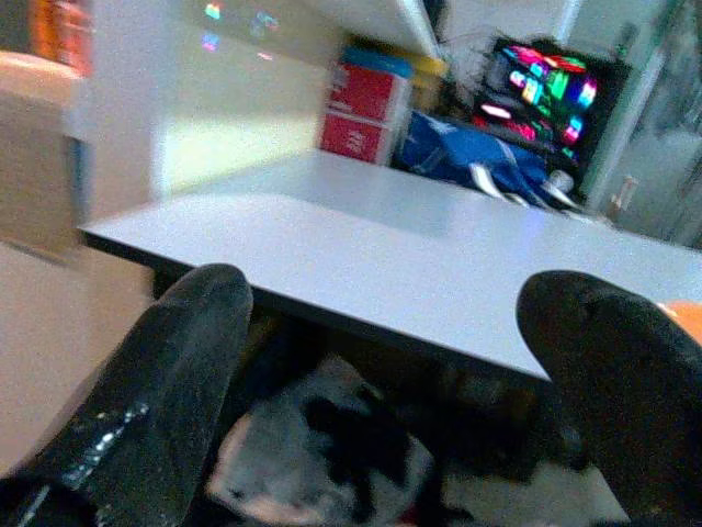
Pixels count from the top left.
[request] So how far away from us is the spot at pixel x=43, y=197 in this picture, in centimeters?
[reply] 53.7 centimeters
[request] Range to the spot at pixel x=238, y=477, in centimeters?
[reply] 72.1 centimeters
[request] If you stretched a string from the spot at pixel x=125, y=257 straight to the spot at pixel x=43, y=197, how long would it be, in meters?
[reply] 0.247 meters
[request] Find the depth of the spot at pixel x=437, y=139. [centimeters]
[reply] 107.8 centimeters
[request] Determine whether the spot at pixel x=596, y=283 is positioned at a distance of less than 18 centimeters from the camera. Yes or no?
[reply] Yes
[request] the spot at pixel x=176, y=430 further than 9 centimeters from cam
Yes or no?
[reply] No
